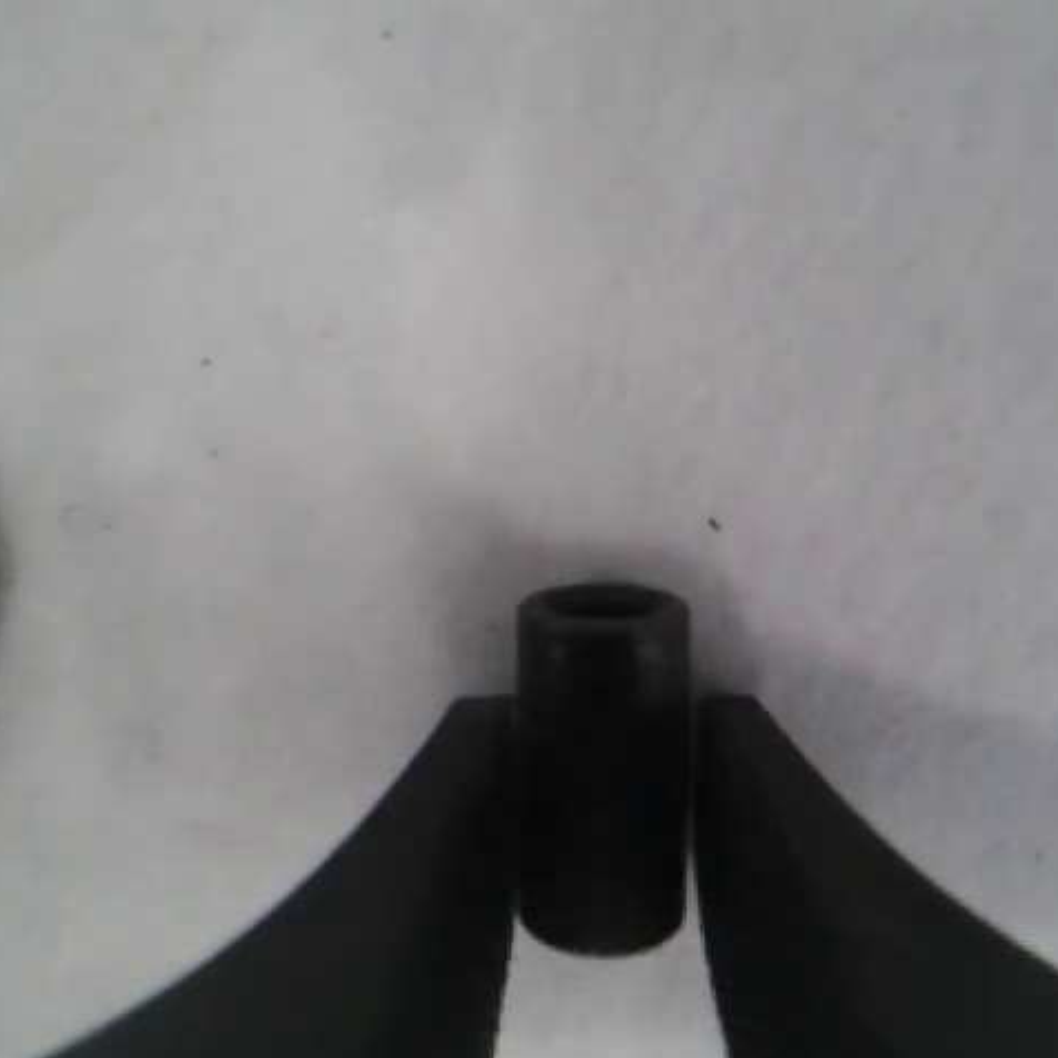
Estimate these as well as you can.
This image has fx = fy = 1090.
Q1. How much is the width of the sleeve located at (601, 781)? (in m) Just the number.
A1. 0.016

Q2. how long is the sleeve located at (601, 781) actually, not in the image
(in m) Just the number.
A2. 0.036

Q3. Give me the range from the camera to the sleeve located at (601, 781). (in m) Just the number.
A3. 0.103

